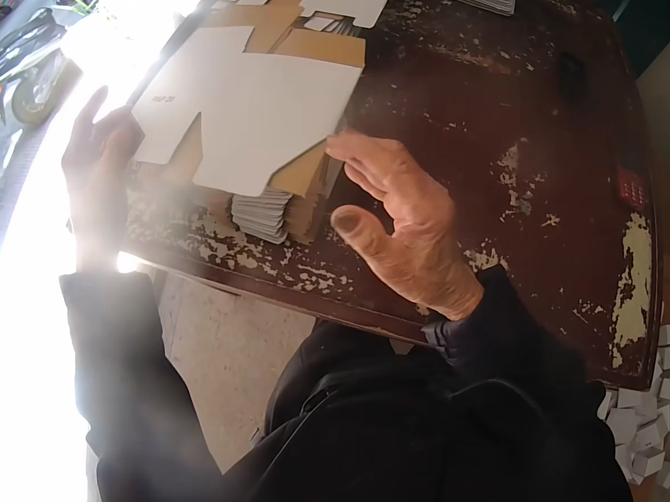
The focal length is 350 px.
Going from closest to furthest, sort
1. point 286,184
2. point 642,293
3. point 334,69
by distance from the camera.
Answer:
point 286,184, point 334,69, point 642,293

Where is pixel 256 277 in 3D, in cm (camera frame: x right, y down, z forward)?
(-8.8, 2.9, 38.7)

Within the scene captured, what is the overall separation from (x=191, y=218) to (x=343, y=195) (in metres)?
0.19

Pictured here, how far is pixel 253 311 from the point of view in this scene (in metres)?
1.11

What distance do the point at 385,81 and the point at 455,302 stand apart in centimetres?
35.3

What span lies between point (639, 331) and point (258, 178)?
0.52m

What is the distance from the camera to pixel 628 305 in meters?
0.36

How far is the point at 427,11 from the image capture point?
50.4 centimetres

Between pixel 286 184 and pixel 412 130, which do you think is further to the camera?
pixel 412 130

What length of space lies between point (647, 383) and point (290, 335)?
95.7 centimetres

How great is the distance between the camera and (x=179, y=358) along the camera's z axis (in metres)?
1.06

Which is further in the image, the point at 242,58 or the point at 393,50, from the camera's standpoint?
the point at 393,50

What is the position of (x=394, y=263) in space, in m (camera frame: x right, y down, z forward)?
(0.037, 0.008, 0.218)

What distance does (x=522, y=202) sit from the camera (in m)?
0.40

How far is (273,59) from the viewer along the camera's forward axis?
274 mm

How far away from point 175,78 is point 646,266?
2.138 ft

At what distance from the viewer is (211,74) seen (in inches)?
10.86

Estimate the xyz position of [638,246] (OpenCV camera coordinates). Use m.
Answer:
(0.455, -0.015, 0.378)

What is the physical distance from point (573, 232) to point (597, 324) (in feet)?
0.42

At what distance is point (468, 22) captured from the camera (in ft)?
1.62

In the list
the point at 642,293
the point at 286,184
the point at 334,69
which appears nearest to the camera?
the point at 286,184

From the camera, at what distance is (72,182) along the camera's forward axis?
22.4cm
